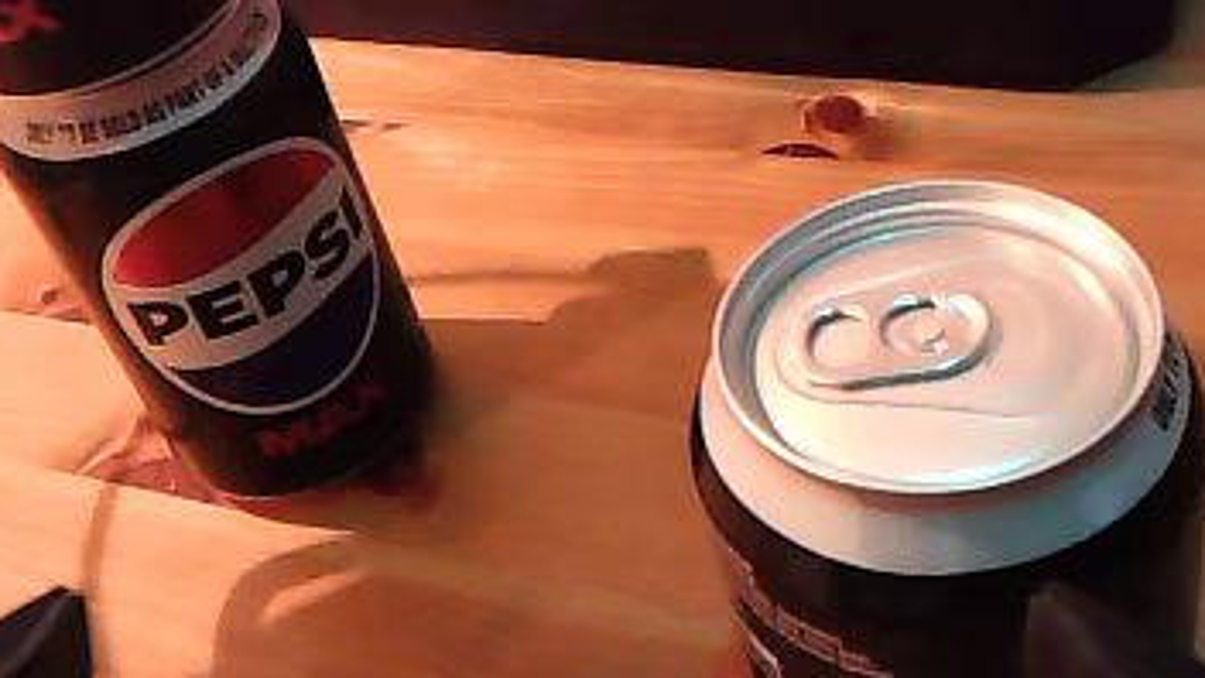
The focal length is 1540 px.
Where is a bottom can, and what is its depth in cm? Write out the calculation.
Position in the image: (946, 419)
Edge pixels: (727, 571), (1196, 571)
Apparent size = 1196 - 727 = 469 px
True size ~ 5.7 cm
Distance = focal length * true size / apparent size = 1540 * 5.7 / 469 = 18.7 cm
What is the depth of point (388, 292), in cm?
33.9
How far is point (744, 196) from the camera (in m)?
0.391
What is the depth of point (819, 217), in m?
0.210
